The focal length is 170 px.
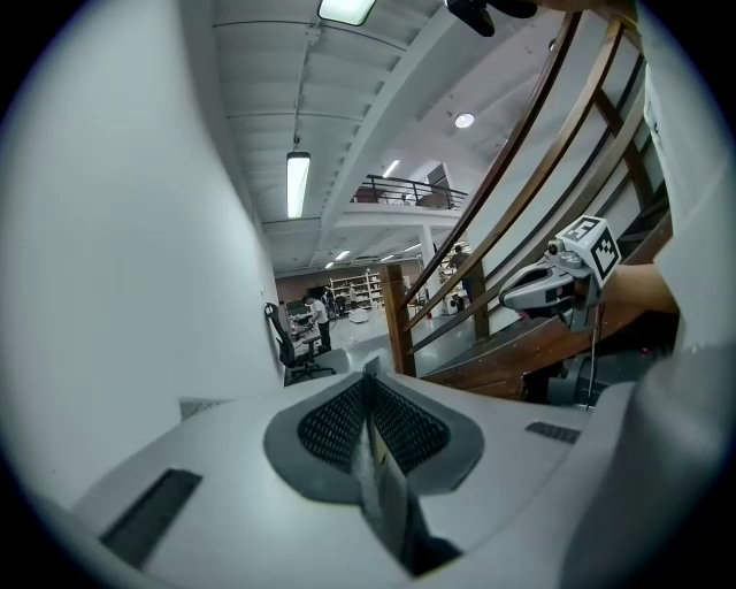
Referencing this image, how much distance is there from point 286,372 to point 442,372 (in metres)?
2.183

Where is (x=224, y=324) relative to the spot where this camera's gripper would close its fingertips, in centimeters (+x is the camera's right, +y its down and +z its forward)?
(-77.8, 13.3, 65.7)

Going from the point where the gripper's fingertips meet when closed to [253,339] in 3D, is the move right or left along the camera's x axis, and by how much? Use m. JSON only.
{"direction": "left", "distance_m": 0.930}

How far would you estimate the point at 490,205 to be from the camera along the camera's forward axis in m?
1.705

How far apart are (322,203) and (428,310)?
2.354 m

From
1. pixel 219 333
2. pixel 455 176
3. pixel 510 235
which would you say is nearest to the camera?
pixel 219 333

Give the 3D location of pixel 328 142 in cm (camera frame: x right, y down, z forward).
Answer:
(-37.4, -141.3, 132.3)

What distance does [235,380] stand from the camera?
706 millimetres

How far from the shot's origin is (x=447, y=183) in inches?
197.53

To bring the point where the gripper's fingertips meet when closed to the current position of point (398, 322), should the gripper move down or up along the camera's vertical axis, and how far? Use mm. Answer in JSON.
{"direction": "down", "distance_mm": 232}

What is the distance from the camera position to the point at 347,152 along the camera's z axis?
1.515 m

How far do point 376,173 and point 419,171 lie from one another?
5.836 ft

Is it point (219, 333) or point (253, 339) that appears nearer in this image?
point (219, 333)

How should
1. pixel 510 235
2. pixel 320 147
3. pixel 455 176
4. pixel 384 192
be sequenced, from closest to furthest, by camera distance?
pixel 320 147 → pixel 510 235 → pixel 384 192 → pixel 455 176

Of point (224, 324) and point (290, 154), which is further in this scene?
point (290, 154)

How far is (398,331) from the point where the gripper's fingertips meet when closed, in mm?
1444

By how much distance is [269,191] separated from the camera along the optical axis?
1836mm

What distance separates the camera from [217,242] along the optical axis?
2.647 ft

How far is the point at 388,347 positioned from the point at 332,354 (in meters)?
0.998

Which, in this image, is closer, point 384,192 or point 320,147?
point 320,147

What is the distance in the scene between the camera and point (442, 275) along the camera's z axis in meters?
4.542

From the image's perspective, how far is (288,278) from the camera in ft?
19.134

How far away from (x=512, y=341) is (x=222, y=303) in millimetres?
1568

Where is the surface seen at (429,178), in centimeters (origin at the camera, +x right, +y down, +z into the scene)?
(231.2, -418.1, 560.9)

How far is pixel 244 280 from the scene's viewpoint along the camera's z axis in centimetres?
128.8

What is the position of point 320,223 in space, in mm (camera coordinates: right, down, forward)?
(-912, -1287, 3144)

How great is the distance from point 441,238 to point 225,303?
18.481 ft
